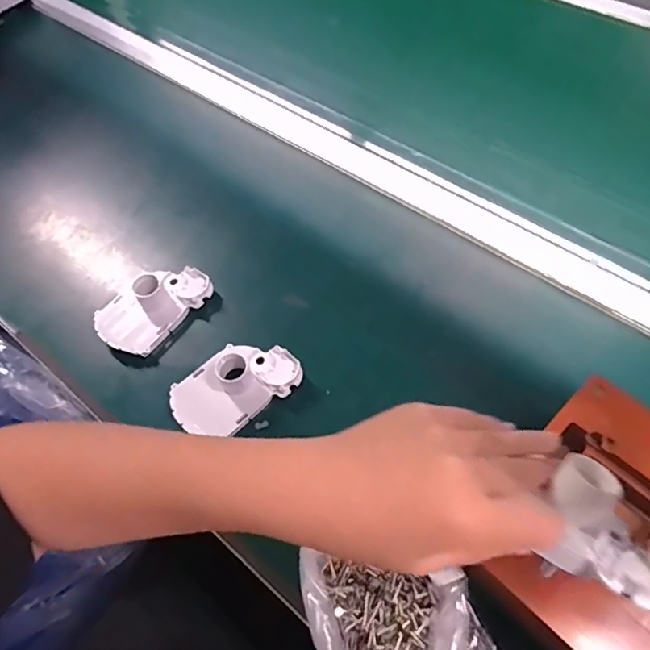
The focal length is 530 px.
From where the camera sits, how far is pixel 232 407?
1.418 feet

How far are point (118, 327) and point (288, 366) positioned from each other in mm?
159

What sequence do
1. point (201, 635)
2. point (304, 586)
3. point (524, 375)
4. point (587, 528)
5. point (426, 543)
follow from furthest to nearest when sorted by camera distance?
point (201, 635), point (524, 375), point (304, 586), point (587, 528), point (426, 543)

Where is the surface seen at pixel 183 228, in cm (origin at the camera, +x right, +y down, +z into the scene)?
(-14.6, -9.9, 54.2)

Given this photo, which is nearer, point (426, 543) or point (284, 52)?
point (426, 543)

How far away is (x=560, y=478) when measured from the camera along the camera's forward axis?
0.27 m

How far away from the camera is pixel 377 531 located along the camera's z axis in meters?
0.23

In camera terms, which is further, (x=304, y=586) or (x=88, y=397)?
(x=88, y=397)

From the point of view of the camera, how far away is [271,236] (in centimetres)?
51.9

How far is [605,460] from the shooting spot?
337 millimetres

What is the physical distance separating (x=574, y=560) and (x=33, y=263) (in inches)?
20.79

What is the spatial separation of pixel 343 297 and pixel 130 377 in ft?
0.66

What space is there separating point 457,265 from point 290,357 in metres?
0.19

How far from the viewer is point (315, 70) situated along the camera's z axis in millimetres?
1519

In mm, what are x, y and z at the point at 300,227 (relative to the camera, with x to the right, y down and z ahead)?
(-24, -96, 520)

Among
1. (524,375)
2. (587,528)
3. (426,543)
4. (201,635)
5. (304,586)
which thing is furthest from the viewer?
(201,635)

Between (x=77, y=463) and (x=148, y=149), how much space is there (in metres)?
0.41

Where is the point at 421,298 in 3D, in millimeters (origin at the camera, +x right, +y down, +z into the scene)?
(88, -24, 482)

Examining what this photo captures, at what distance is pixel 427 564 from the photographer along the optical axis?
23.4cm

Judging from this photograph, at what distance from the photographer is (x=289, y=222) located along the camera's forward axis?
52.3 cm

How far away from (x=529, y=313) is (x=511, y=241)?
90 millimetres

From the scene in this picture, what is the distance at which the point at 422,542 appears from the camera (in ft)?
0.75

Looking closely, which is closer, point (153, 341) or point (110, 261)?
point (153, 341)
